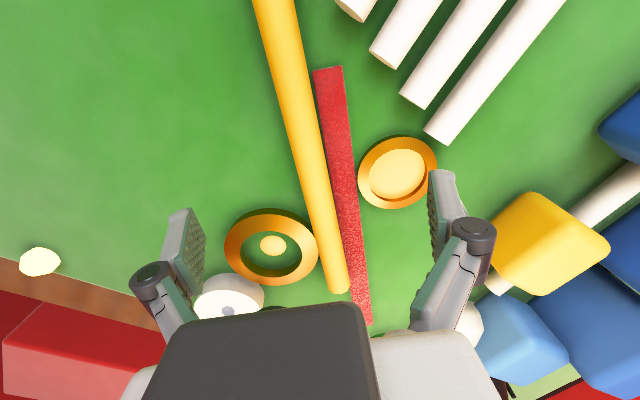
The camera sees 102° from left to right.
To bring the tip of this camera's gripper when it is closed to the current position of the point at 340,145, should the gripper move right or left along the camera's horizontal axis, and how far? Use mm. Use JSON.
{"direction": "right", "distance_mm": 24}

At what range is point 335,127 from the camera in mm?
228

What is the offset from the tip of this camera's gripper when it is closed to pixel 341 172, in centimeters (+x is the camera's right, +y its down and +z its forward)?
(2.6, -3.0, 9.2)

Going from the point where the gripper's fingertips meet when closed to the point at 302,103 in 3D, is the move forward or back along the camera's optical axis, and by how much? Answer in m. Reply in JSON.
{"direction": "forward", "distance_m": 0.038}

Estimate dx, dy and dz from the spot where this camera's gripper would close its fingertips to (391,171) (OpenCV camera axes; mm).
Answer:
(75, -31, 93)

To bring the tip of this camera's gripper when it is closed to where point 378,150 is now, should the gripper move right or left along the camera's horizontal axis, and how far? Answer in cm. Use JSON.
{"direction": "right", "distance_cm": 5.8}

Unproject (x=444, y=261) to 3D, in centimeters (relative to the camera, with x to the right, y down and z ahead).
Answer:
(4.3, 2.1, 9.0)

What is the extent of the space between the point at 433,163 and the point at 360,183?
0.230 feet

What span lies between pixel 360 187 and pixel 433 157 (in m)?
0.072

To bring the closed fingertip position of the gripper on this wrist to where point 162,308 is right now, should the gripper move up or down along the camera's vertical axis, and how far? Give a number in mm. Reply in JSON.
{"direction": "down", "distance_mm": 38}

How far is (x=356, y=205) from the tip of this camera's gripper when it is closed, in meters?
0.120

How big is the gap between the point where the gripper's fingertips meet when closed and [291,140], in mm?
79

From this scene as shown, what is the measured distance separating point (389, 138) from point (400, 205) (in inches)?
2.85

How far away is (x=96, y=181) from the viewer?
252 mm

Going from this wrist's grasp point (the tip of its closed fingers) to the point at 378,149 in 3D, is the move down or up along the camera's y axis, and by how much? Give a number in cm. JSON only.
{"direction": "up", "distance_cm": 4.9}

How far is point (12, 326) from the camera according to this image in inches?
45.79

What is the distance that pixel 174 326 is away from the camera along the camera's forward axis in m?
0.090

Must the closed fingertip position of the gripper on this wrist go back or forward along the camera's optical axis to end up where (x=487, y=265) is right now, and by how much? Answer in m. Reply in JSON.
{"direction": "back", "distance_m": 0.056}

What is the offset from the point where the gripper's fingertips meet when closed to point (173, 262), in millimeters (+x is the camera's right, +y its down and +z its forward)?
(-60, 24, -43)

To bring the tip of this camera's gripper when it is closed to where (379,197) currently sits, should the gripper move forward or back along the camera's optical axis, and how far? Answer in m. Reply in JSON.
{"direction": "forward", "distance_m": 0.104}
